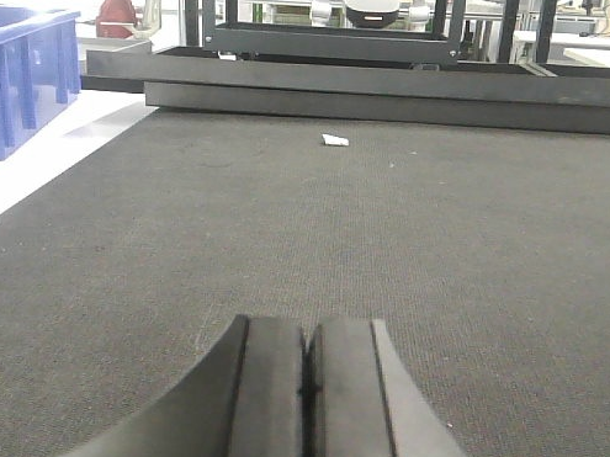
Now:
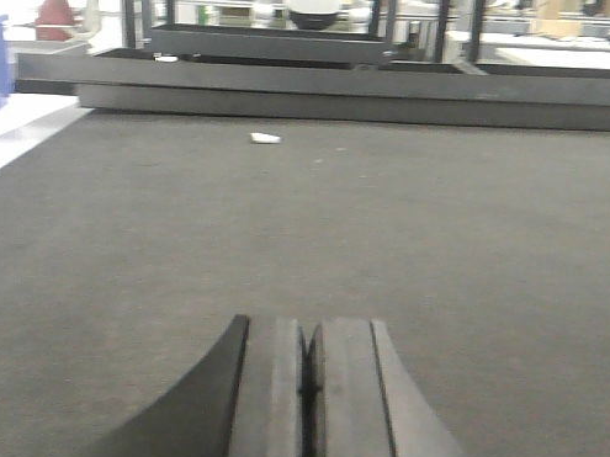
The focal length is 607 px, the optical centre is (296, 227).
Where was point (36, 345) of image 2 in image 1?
[122, 354]
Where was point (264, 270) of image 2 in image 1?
[347, 281]
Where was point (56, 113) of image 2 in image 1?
[123, 111]
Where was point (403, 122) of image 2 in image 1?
[476, 125]
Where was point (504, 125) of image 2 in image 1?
[585, 130]
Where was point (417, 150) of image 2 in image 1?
[494, 156]
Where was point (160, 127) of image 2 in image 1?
[228, 127]
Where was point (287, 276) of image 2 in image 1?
[372, 289]
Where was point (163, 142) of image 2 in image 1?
[231, 142]
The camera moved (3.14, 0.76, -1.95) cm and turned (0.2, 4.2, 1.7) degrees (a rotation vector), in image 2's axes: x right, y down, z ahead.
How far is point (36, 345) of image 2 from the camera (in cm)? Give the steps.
In image 1: (122, 354)
Lens distortion: small
Without the rotation = (122, 354) rotated by (-0.2, -4.2, -1.7) degrees = (77, 365)
Shift in x = 77 - 36 = 41 px
Pixels from centre = 77 - 296 = -219 px
Depth = (focal length · move right - pixels from centre · move ahead) / shift = (607 · 3.14 - (-219) · (-1.95)) / 41 = (1905.98 - 427.05) / 41 = 1478.93 / 41 = 36.1 cm
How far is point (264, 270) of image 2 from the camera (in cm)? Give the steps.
In image 1: (347, 281)
Lens distortion: small
Without the rotation = (347, 281) rotated by (-0.2, -4.2, -1.7) degrees = (304, 282)
Shift in x = 304 - 264 = 40 px
Pixels from centre = 304 - 296 = 8 px
Depth = (focal length · move right - pixels from centre · move ahead) / shift = (607 · 3.14 - 8 · (-1.95)) / 40 = (1905.98 - (-15.6)) / 40 = 1921.58 / 40 = 48.0 cm
